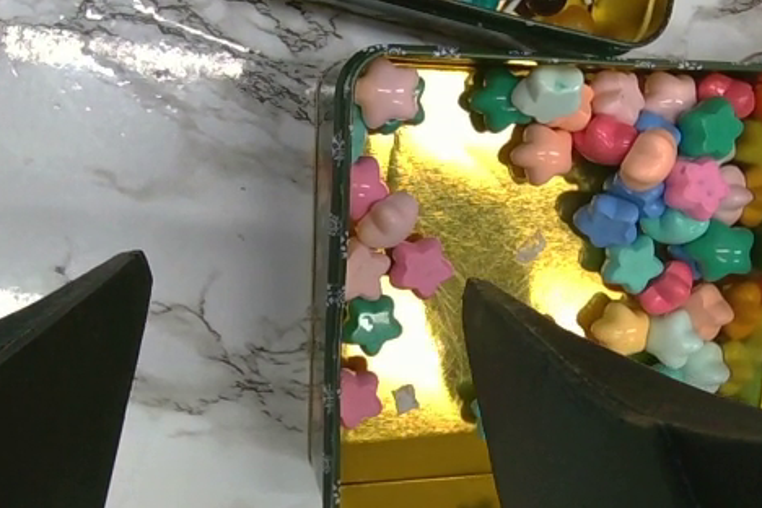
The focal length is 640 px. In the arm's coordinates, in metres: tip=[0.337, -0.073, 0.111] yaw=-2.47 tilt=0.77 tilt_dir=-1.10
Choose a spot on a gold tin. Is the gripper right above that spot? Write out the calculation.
Gold tin: pixel (406, 477)
Where the gripper would land: (261, 236)
Error right in the image ≈ 0.058 m
Error up in the image ≈ -0.102 m
Image right, in the arm's axes = (cos(yaw), sin(yaw)) = (cos(-2.47), sin(-2.47)) = (-0.783, -0.622)
Image up, in the arm's axes = (-sin(yaw), cos(yaw)) = (0.622, -0.783)
Move = error right · image right + error up · image up = 0.058 · (-0.783, -0.622) + (-0.102) · (0.622, -0.783) = (-0.109, 0.044) m
Target = tip + move = (0.337, -0.073) + (-0.109, 0.044) = (0.228, -0.029) m
Length of the move = √((-0.109)² + 0.044²) = 0.118 m
Lined up (within 0.02 m)? 0.118 ≥ 0.02, so no
